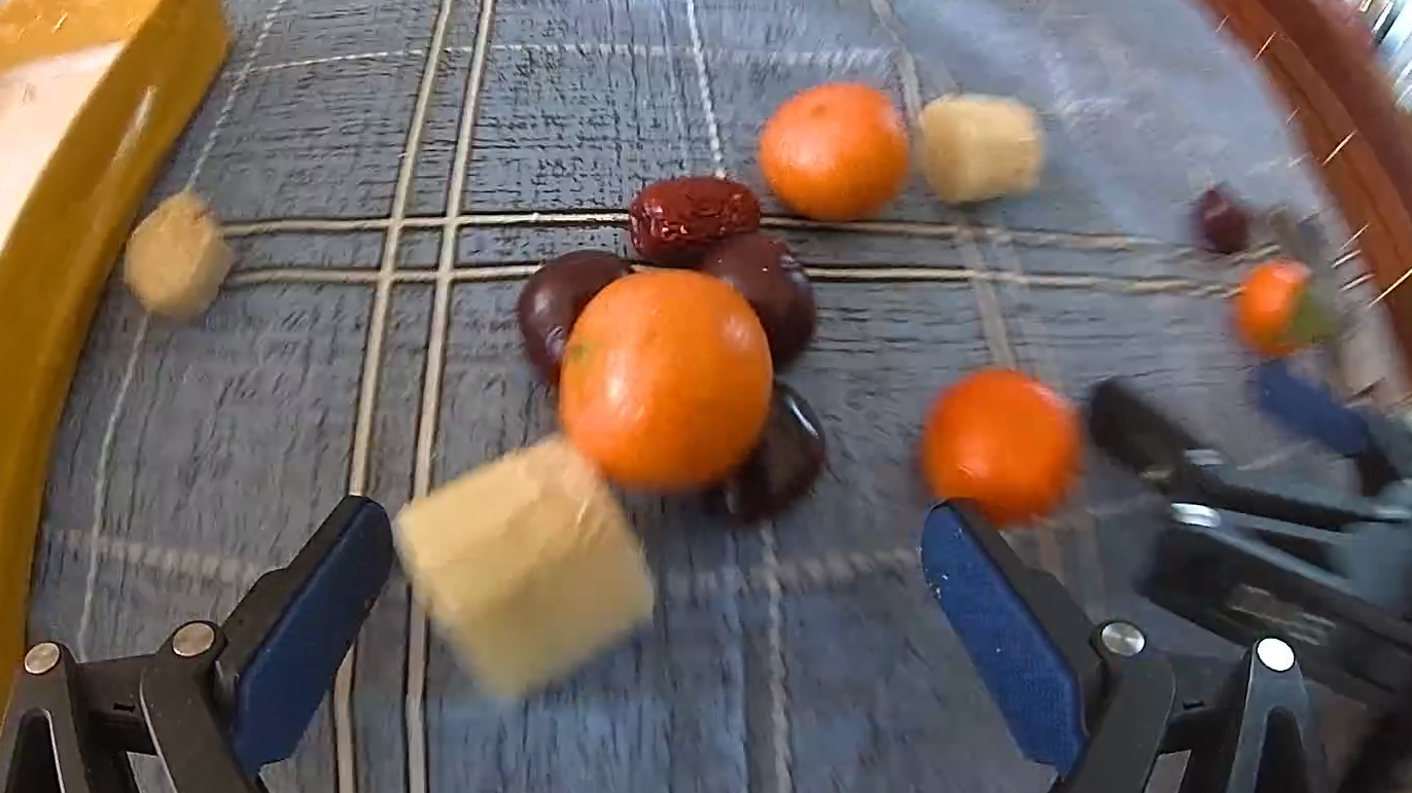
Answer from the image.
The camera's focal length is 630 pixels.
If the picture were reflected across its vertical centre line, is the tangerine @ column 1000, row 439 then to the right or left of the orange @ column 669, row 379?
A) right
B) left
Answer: B)
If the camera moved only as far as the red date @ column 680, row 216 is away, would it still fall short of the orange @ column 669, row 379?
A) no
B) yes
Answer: A)
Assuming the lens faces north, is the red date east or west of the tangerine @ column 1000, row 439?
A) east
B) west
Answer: B)
